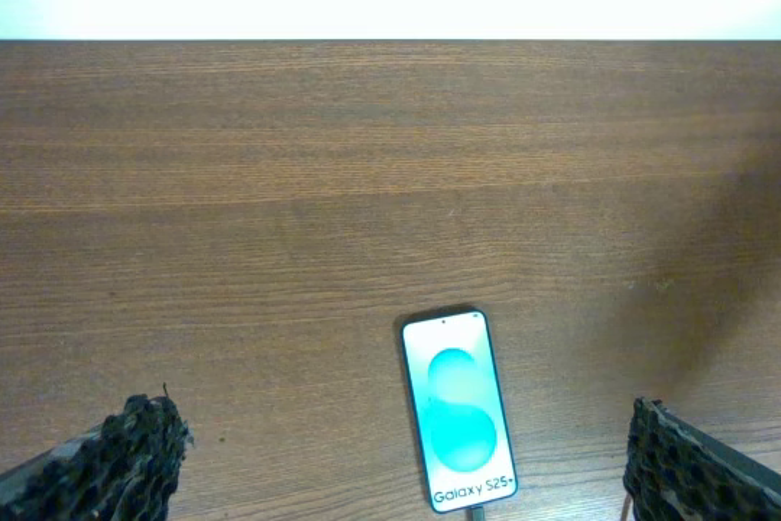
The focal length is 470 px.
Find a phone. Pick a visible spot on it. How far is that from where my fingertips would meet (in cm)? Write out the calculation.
Where the fingertips would meet: pixel (410, 428), depth ≈ 9.5 cm
Phone: pixel (463, 433), depth ≈ 39.4 cm
Forward = object depth − fingertip depth = 39.4 − 9.5 = 29.9 cm
Right of the fingertips ≈ 4.2 cm
Down from the fingertips ≈ 11.0 cm
Total distance = √(forward² + right² + down²) = √(29.9² + 4.2² + 11.0²) = 32.1 cm
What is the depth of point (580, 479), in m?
0.412
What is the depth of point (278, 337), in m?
0.388
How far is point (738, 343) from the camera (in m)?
0.455
